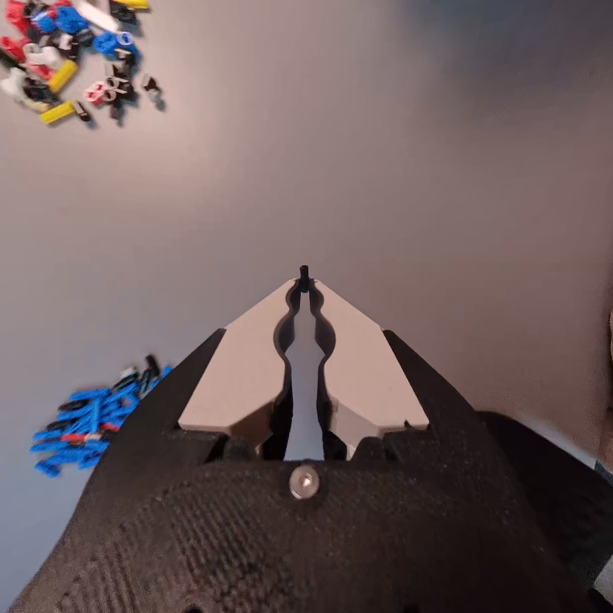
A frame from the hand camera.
From the camera, how far is the point at 324,436 (cm)?

20.2 cm

what depth is the point at 437,369 at
Report lengths in cm.

20.7 cm

I'd like the distance from the camera to the point at 83,287. Report lengths in cm.

17.7 cm

How far does the camera sit from the point at 218,182 (cm)?

18.0 cm

How far is it from the point at 409,278 over to the point at 564,113 (cm)?

17.4 cm

How far is the point at 124,282 to the point at 83,287 (cm)?

2.7 cm

